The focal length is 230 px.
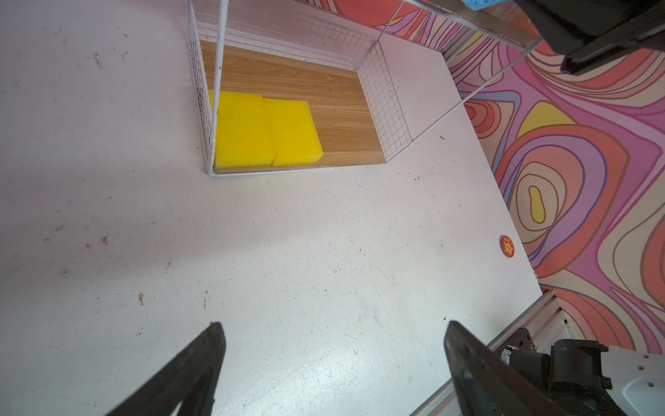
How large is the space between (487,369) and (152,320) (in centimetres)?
28.1

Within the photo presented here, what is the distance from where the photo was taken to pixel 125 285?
0.226 m

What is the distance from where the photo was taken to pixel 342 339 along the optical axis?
31.1 cm

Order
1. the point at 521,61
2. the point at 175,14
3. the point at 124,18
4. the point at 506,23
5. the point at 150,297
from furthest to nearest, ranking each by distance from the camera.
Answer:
the point at 521,61, the point at 175,14, the point at 124,18, the point at 150,297, the point at 506,23

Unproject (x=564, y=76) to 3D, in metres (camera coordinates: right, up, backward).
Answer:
(0.551, 0.288, -0.556)

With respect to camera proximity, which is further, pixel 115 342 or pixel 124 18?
pixel 124 18

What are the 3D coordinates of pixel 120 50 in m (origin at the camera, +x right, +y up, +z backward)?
(-0.266, 0.178, -0.288)

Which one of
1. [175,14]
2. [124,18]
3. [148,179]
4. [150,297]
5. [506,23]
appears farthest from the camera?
[175,14]

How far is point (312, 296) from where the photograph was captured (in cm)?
31.0

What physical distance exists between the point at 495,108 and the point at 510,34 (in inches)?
22.54

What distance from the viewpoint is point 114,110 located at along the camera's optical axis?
26.6 centimetres

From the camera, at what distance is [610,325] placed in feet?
1.761

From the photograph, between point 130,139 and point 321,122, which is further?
point 321,122

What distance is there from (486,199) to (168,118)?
0.674 m

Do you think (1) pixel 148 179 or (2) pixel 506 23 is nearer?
(2) pixel 506 23

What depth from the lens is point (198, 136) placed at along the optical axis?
301 mm

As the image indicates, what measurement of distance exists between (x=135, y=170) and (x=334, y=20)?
0.486 m

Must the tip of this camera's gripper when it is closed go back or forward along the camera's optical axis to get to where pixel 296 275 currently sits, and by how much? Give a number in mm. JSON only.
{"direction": "forward", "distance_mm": 214}

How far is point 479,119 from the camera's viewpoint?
0.726 m

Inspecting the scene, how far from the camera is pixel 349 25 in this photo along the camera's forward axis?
546mm

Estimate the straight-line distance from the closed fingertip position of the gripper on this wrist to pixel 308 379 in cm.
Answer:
23.5

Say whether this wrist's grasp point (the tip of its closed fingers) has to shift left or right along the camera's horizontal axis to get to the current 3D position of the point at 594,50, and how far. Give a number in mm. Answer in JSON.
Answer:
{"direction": "right", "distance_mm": 171}

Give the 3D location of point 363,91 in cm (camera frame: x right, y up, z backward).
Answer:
(5.7, 21.4, -47.0)

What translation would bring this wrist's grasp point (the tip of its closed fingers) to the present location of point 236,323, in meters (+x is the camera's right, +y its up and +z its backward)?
(-0.109, -0.073, -0.165)

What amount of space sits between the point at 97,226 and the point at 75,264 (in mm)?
35

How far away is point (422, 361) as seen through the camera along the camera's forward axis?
0.360m

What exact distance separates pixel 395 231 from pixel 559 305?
559 millimetres
